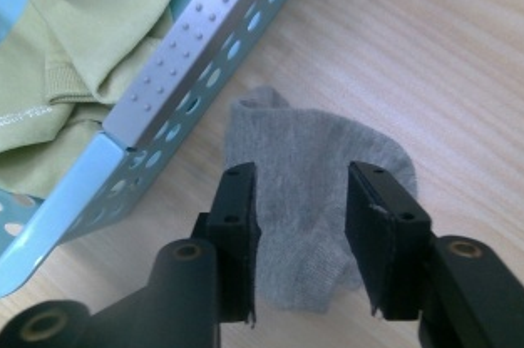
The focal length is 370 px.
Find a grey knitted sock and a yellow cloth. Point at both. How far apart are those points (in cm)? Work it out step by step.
Grey knitted sock: at (302, 143), depth: about 17.2 cm
Yellow cloth: at (61, 69), depth: about 17.2 cm
Difference across the image: about 12.0 cm
Depth difference = 17.2 - 17.2 = 0.0 cm
Total distance = sqrt(difference across the image^2 + depth difference^2) = sqrt(12.0^2 + 0.0^2) = 12.0 cm
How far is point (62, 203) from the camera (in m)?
0.10
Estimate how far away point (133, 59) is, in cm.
16.7
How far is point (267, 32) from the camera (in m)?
0.18
